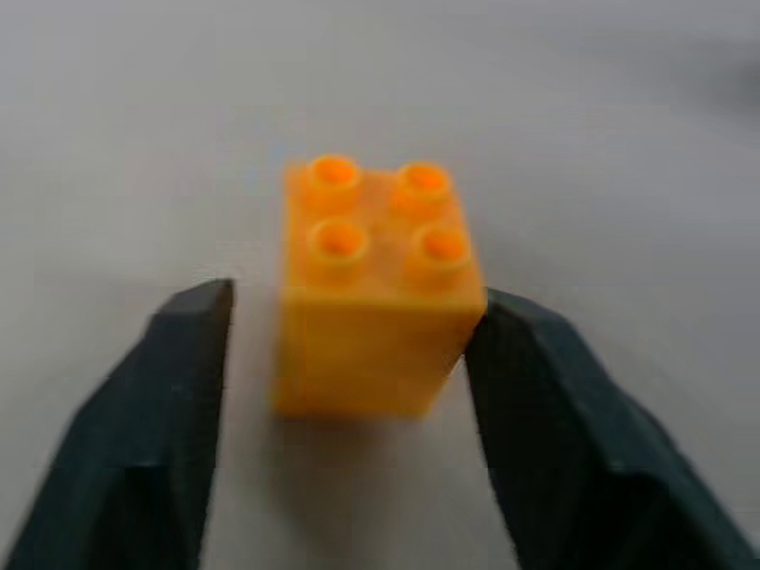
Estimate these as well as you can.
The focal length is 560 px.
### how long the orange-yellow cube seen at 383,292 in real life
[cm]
4.3cm

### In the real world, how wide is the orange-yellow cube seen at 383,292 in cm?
3.0cm

